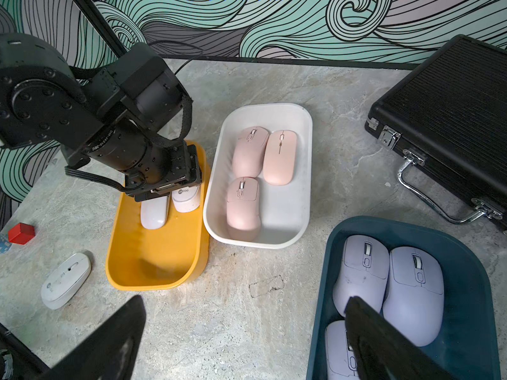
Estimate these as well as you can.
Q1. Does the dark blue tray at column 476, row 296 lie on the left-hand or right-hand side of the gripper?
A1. Looks like right.

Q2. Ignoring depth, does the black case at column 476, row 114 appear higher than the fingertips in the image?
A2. Yes.

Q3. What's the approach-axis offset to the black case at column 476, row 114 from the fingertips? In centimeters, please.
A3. I'd say 26.1 cm.

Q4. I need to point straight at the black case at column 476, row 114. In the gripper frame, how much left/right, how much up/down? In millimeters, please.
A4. The alignment correction needed for the black case at column 476, row 114 in the tool frame is 339 mm to the right and 39 mm up.

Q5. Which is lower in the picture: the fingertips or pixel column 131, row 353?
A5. In the picture, pixel column 131, row 353 appears lower than the fingertips.

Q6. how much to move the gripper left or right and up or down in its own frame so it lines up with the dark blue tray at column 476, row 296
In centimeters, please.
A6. It's 26.0 cm to the right and 11.8 cm down in the gripper's frame.

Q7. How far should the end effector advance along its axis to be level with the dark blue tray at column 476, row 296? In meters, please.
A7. Approximately 0.101 m.

